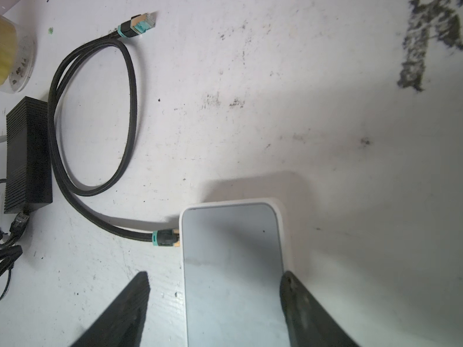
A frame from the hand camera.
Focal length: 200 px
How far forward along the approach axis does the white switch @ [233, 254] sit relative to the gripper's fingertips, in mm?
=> 20
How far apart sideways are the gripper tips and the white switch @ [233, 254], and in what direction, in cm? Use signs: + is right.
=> +1.1
